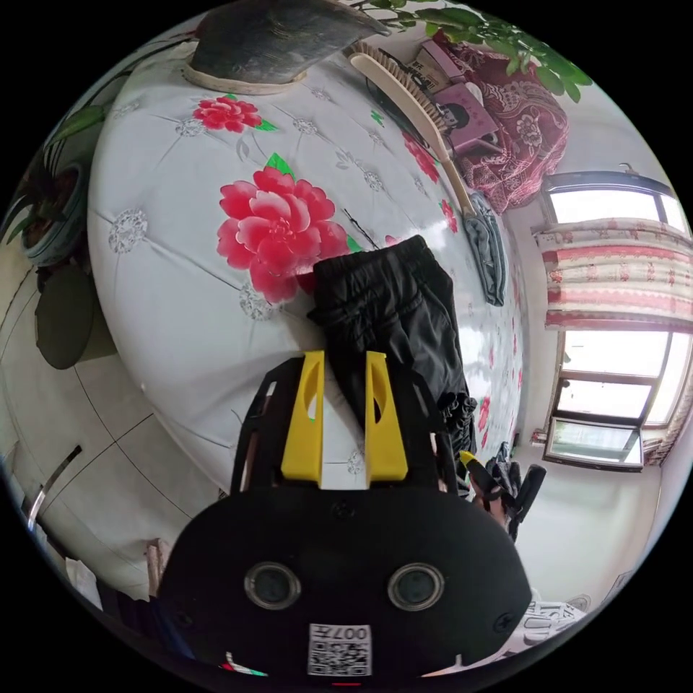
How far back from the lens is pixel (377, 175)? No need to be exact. Looks like 0.21 m.
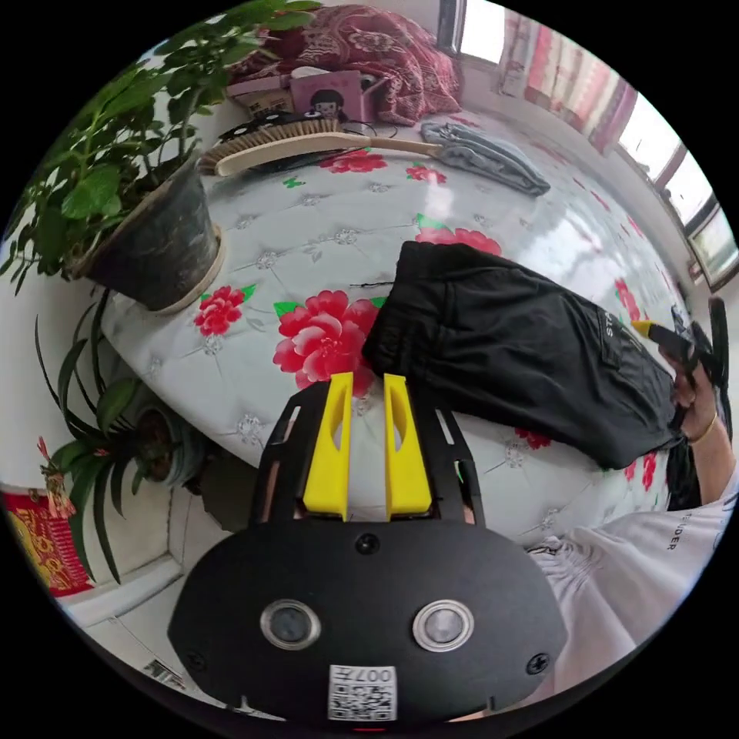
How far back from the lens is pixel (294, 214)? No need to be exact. Looks like 0.27 m.
